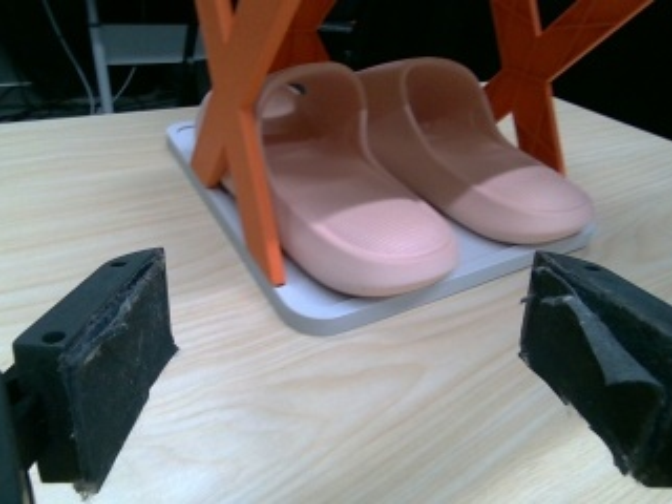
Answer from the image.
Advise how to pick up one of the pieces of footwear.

Grip one slipper gently and slide it out without hitting the rack's supports.

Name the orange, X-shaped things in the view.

Supports of a rack

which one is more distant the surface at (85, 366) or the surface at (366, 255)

The surface at (366, 255).

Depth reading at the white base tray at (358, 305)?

~230 mm.

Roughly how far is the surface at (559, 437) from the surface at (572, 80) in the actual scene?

~1109 mm.

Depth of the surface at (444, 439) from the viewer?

~189 mm.

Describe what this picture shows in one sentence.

A pair of pink slide slippers sits on a light grey rack base with orange crossed supports, on a wooden table between two dark gripper fingers.

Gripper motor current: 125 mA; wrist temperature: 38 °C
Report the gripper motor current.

125 mA

